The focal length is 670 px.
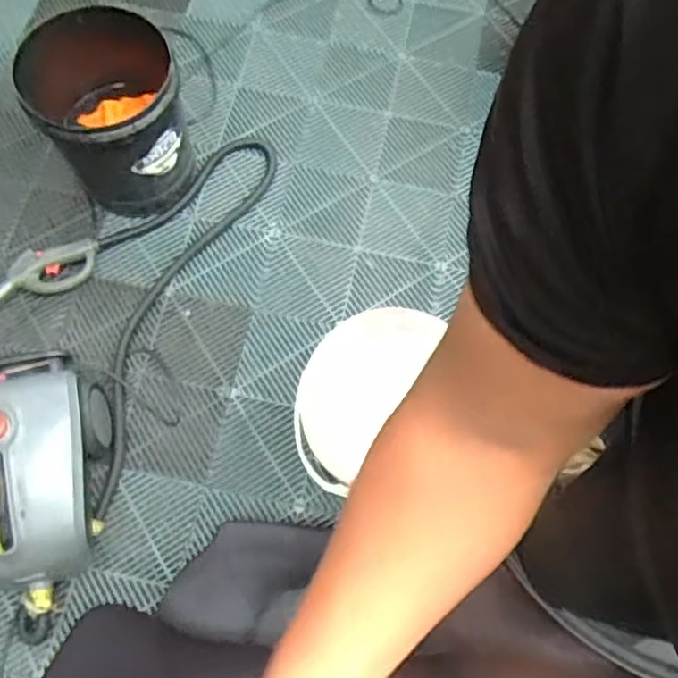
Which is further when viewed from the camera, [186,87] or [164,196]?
[186,87]

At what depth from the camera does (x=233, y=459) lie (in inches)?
55.31

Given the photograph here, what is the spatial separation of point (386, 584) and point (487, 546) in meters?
0.066

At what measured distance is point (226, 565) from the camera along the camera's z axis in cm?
119.7

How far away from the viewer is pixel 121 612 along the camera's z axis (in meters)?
1.028

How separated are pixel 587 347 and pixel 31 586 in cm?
123.6

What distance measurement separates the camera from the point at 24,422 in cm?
119.6

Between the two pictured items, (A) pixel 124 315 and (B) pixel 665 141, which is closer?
(B) pixel 665 141

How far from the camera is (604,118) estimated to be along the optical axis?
202 mm

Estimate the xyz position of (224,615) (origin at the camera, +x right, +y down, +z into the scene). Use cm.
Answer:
(-19.9, 48.1, 118.0)

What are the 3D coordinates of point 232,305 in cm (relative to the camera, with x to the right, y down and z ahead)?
(-24.6, -7.9, 154.7)

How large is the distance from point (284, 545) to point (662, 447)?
97.0 cm

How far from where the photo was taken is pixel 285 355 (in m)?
1.486

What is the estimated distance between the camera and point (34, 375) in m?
1.259

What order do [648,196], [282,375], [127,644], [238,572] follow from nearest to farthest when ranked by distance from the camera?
[648,196], [127,644], [238,572], [282,375]

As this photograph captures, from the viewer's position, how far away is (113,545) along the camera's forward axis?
4.410 ft

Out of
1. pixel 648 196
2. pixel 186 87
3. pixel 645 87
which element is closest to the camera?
pixel 645 87

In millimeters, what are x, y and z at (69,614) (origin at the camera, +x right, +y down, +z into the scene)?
(-507, 517, 1281)

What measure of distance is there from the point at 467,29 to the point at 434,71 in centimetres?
22.8

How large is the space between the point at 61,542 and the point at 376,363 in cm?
65.6

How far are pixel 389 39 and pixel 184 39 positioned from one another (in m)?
0.599

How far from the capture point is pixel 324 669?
41.1cm

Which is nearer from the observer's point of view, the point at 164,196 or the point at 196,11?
the point at 164,196
